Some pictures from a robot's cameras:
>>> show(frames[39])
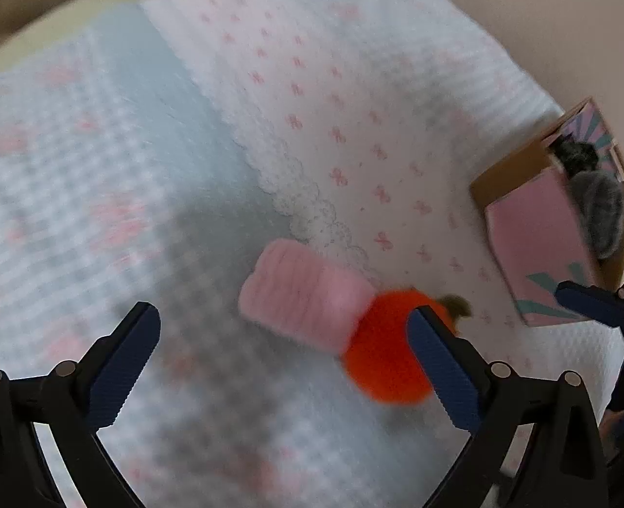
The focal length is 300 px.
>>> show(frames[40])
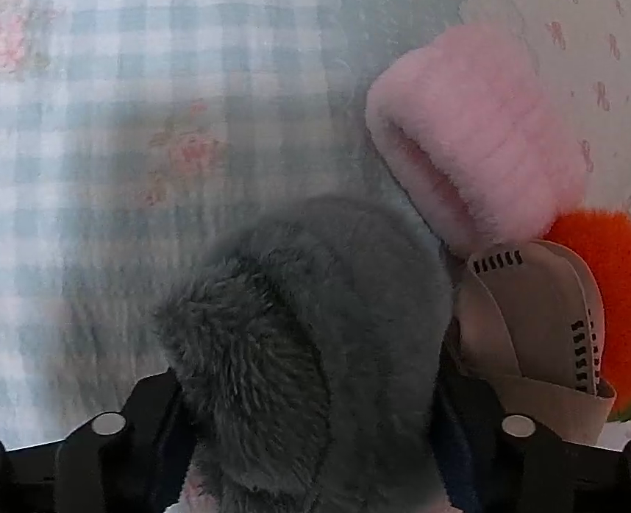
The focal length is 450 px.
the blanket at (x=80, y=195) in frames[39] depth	172 millimetres
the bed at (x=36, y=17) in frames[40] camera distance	114 millimetres
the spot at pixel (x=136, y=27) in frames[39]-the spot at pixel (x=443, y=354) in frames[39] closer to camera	The spot at pixel (x=443, y=354) in frames[39]
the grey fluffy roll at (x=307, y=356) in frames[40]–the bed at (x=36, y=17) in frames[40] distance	135 millimetres
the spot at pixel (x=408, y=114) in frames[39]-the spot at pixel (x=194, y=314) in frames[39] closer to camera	The spot at pixel (x=194, y=314) in frames[39]
